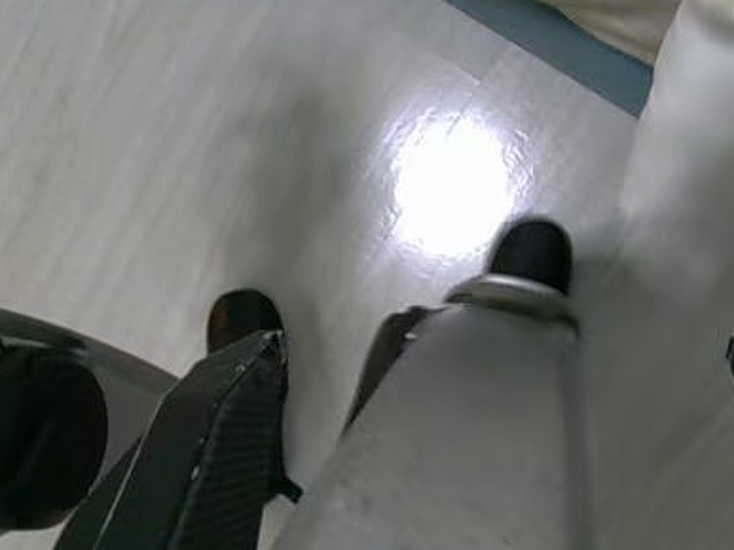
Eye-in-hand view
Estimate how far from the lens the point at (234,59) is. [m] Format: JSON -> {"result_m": 0.674}
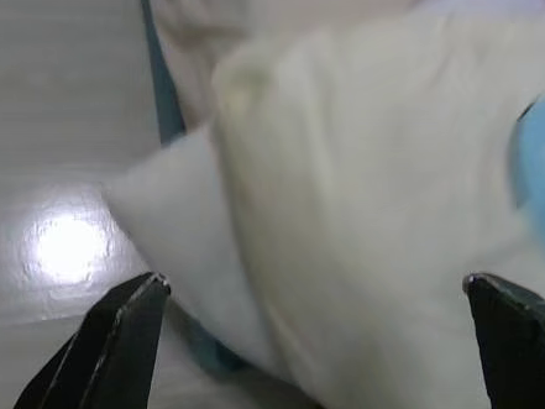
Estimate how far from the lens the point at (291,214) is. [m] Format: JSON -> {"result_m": 0.208}
